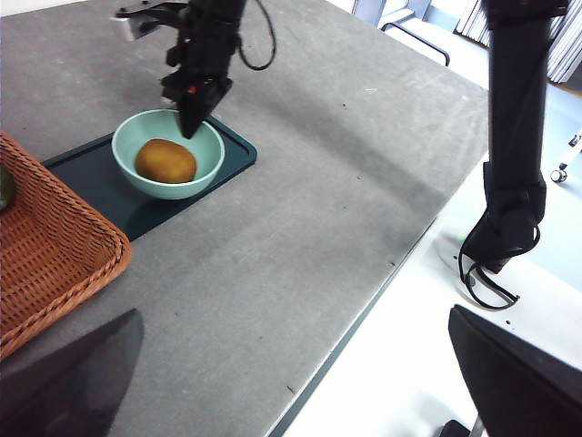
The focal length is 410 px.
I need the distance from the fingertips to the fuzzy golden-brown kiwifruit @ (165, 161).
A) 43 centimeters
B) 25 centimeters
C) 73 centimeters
A
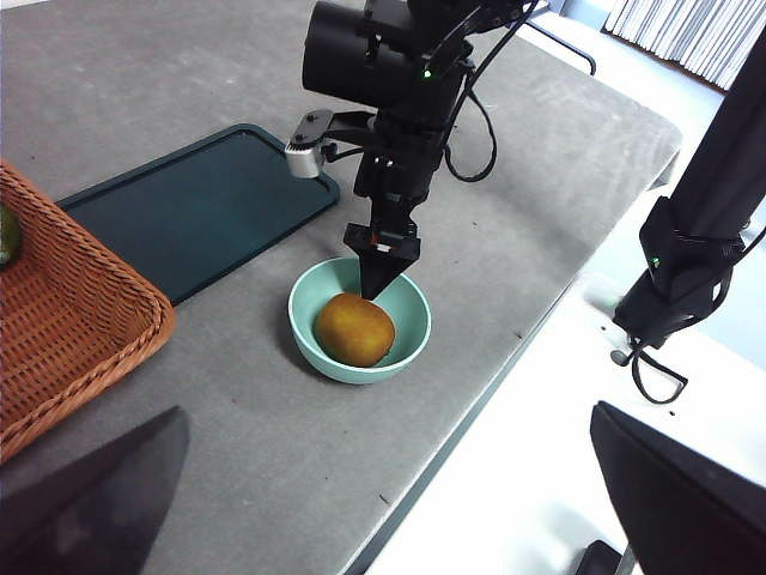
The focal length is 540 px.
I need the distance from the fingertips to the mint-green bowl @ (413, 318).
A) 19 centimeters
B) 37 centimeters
B
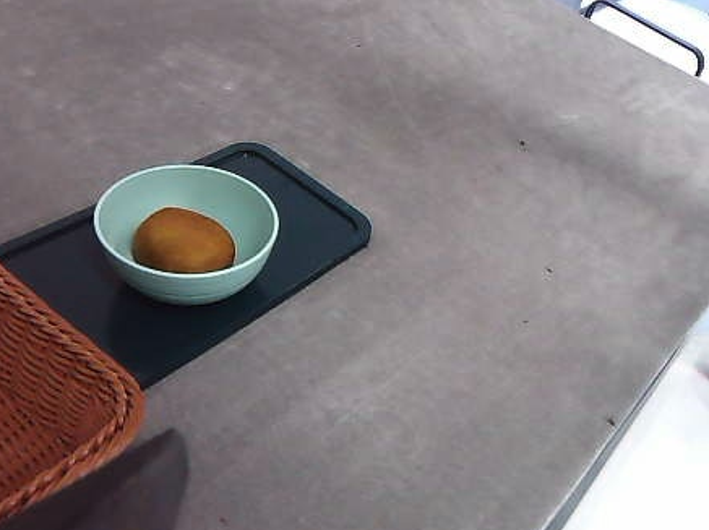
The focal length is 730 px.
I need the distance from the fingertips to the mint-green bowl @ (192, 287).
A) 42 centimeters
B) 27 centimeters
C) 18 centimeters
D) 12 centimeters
A
